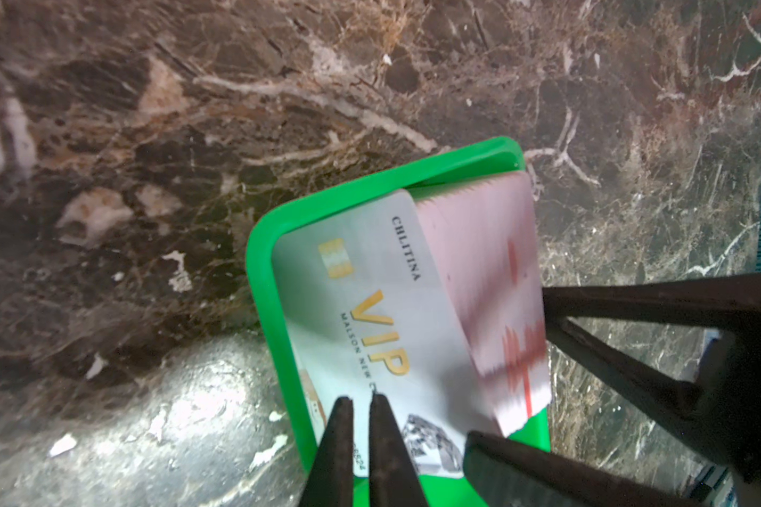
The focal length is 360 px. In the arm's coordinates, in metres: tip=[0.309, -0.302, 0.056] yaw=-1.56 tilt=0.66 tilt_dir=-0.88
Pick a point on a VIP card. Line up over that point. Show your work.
VIP card: pixel (383, 300)
Going straight down, the gripper lands at: (294, 354)
Offset right in the picture ≈ 0.007 m
Offset up in the picture ≈ 0.028 m
Picture right, in the arm's axes = (cos(yaw), sin(yaw)) = (cos(-1.56), sin(-1.56)) = (0.011, -1.000)
Picture up, in the arm's axes = (-sin(yaw), cos(yaw)) = (1.000, 0.011)
Move = offset right * picture right + offset up * picture up = 0.007 * (0.011, -1.000) + 0.028 * (1.000, 0.011) = (0.028, -0.007) m
Goal = tip + move = (0.309, -0.302) + (0.028, -0.007) = (0.337, -0.309) m
Distance to move = sqrt(0.028^2 + (-0.007)^2) = 0.029 m
Lined up already (within 0.02 m)? 0.029 >= 0.02, so no
